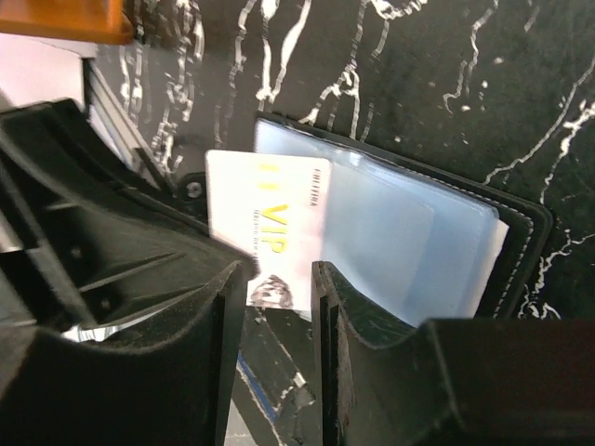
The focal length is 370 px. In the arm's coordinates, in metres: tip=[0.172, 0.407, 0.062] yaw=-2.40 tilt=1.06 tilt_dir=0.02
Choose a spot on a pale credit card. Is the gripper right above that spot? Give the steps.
Pale credit card: pixel (267, 199)
Spot straight below the gripper: (339, 250)
Offset right in the image: about -0.022 m
Offset up in the image: about 0.023 m
Image right, in the arm's axes = (cos(yaw), sin(yaw)) = (cos(-2.40), sin(-2.40)) = (-0.737, -0.675)
Image up, in the arm's axes = (-sin(yaw), cos(yaw)) = (0.675, -0.737)
Move = offset right * image right + offset up * image up = -0.022 * (-0.737, -0.675) + 0.023 * (0.675, -0.737) = (0.032, -0.002) m
Goal = tip + move = (0.172, 0.407) + (0.032, -0.002) = (0.204, 0.405) m
Distance to move = sqrt(0.032^2 + (-0.002)^2) = 0.032 m
Lined up (within 0.02 m)? 0.032 >= 0.02, so no
